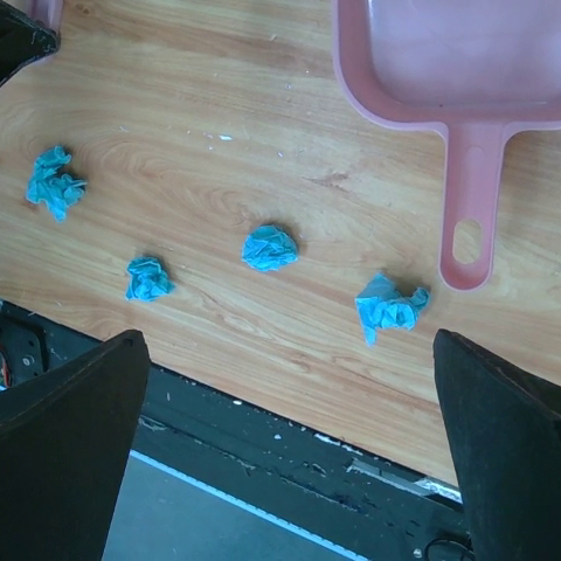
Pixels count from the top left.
Q: Would a rule saying the gripper must be to the left of the pink dustpan, in the camera's view, be satisfied?
A: Yes.
Q: Which direction, right or left, do you sweep the pink dustpan to get it farther from the gripper, as the camera sees it?
A: Right.
